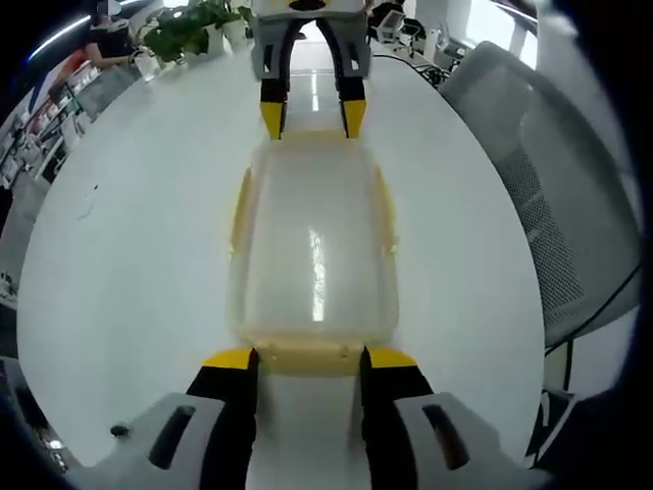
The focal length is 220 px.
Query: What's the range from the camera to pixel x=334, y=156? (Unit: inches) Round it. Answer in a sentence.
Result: From the lens, pixel x=334, y=156 is about 7 in away.
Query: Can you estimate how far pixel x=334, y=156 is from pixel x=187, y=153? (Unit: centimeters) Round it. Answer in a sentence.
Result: Taking depth into account, pixel x=187, y=153 and pixel x=334, y=156 are 17 cm apart.
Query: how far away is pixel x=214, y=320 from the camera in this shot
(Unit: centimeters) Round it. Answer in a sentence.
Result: Relative to the camera, pixel x=214, y=320 sits at a depth of 13 cm.
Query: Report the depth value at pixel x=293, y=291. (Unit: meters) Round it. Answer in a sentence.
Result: Relative to the camera, pixel x=293, y=291 sits at a depth of 0.13 m.
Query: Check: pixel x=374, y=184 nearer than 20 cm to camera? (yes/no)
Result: yes
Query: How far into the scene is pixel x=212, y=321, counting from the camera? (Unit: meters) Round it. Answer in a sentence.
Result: Measured from the camera, pixel x=212, y=321 is 0.13 m away.
